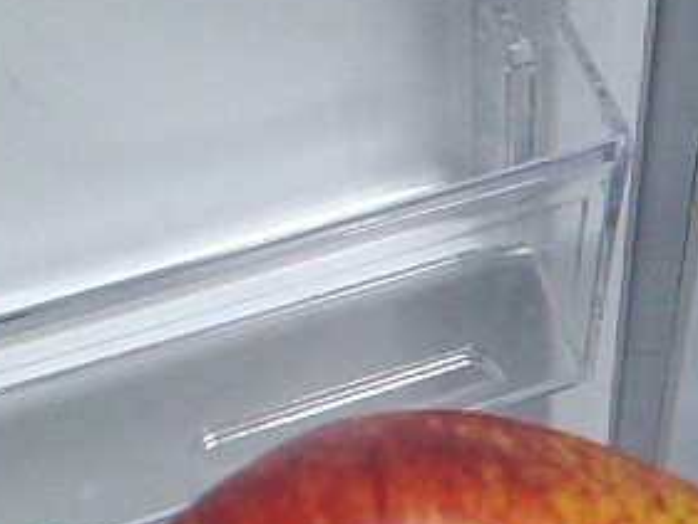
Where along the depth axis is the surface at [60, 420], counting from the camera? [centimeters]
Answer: About 32.6 centimeters from the camera.
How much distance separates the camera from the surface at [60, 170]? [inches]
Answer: Its depth is about 13.1 inches.
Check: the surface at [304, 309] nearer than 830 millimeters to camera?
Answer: yes
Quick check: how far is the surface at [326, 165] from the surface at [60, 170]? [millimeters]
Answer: They're about 74 millimeters apart.
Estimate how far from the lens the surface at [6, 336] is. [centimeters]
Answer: 32.1 centimeters from the camera.
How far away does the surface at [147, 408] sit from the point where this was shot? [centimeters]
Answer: Roughly 32.6 centimeters.
